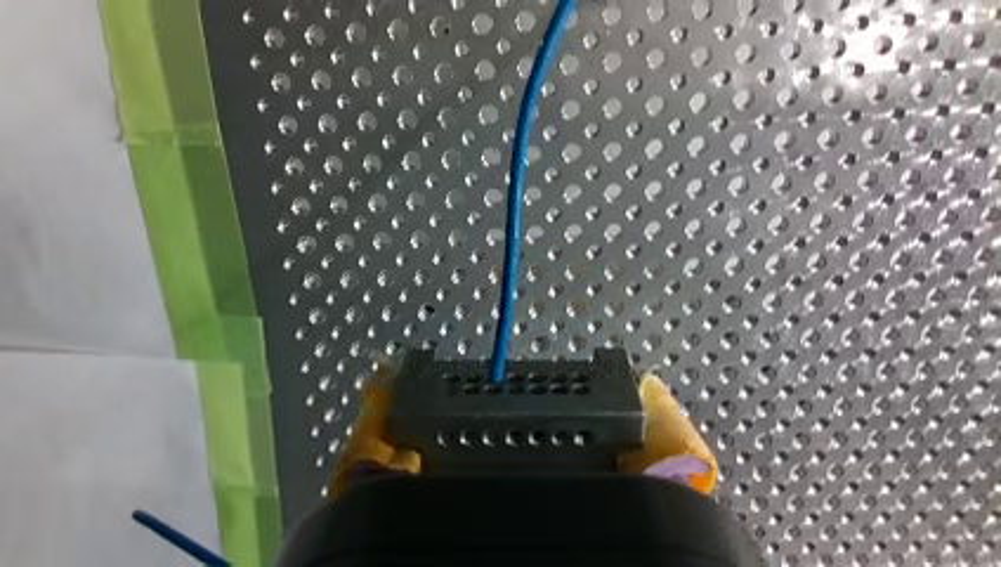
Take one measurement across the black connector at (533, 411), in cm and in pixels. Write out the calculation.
True size ~ 4.1 cm
Opposite edges: (388, 411), (640, 411)
Apparent size = 640 - 388 = 252 px
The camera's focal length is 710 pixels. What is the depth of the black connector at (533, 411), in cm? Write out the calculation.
Depth = focal length * true size / apparent size = 710 * 4.1 / 252 = 11.6 cm
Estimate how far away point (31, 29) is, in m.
0.348
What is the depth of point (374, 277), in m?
0.378
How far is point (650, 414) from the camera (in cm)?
12.3
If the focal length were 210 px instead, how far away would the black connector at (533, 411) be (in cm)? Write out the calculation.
Depth = focal length * true size / apparent size = 210 * 4.1 / 252 = 3.4 cm
